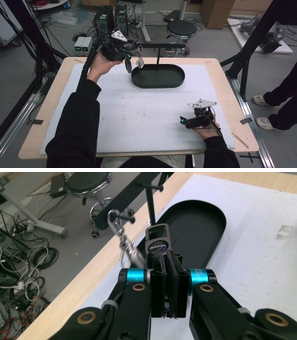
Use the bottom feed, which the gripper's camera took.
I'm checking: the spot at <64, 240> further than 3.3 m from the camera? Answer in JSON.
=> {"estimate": false}
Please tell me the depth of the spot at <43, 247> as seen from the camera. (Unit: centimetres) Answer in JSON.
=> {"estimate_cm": 136.4}
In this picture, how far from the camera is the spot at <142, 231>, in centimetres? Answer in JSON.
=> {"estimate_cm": 43.9}
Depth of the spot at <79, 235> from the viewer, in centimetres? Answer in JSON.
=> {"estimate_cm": 140.0}
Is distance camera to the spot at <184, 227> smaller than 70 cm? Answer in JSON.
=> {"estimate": true}
